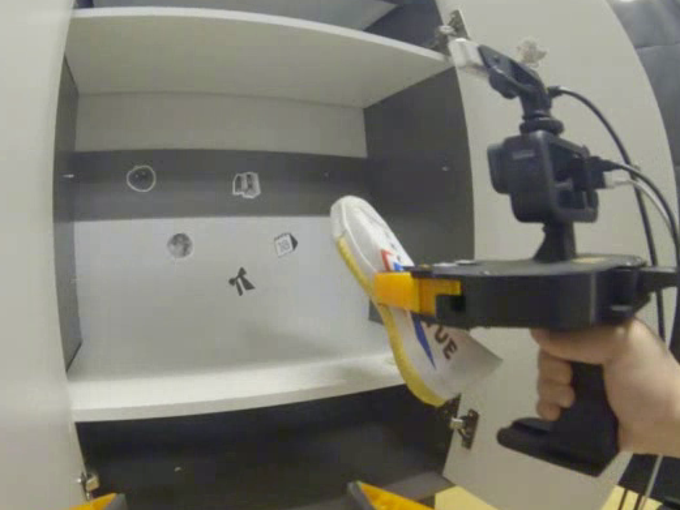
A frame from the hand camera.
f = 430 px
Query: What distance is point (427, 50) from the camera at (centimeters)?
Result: Roughly 56.3 centimeters
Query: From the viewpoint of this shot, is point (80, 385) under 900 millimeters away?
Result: Yes
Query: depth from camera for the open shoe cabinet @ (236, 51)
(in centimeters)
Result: Roughly 50.7 centimeters
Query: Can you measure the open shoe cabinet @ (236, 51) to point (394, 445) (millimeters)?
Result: Roughly 721 millimeters
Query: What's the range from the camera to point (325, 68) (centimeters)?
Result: Roughly 59.1 centimeters
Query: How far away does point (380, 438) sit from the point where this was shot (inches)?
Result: Roughly 25.4 inches
